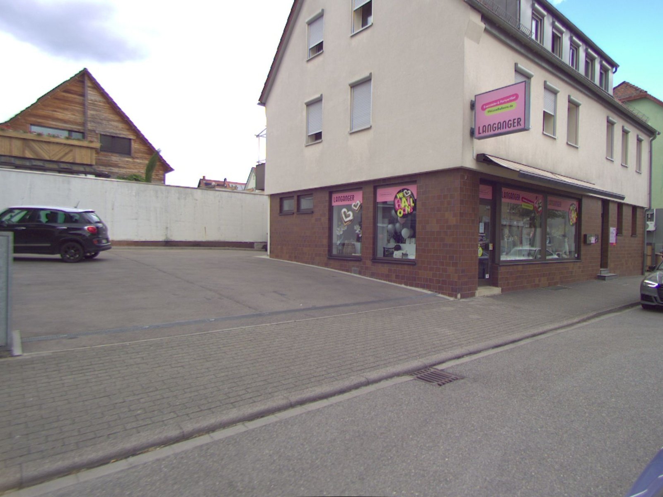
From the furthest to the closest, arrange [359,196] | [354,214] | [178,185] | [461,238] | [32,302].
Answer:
[178,185] > [354,214] > [359,196] > [461,238] > [32,302]

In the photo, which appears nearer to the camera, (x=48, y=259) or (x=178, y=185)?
(x=48, y=259)

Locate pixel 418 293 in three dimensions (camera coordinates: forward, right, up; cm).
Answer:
(1017, 218, -106)

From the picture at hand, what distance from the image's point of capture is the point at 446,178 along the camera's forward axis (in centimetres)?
1021

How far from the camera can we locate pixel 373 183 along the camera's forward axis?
1228cm

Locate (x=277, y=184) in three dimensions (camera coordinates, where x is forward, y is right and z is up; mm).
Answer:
(16212, -2097, 2401)

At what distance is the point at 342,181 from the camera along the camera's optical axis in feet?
43.1

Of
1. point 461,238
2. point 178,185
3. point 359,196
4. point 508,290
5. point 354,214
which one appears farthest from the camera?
point 178,185

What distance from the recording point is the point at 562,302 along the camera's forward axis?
32.2 ft

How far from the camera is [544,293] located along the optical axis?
36.4ft

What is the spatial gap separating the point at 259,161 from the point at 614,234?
1532 centimetres

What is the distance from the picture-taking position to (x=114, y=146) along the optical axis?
31533 millimetres

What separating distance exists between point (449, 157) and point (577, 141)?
7087mm

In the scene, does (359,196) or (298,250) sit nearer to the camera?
(359,196)

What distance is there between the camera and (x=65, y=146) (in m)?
24.8

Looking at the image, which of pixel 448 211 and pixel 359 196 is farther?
pixel 359 196

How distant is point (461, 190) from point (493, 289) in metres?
2.82

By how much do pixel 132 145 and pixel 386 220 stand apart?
2232cm

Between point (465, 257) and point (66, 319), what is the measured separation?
26.9ft

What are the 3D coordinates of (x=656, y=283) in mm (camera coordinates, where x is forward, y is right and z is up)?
(9581, 7780, -804)

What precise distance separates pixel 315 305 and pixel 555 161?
941cm

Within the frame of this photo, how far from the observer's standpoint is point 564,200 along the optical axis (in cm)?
1367

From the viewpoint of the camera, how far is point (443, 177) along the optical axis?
33.7ft
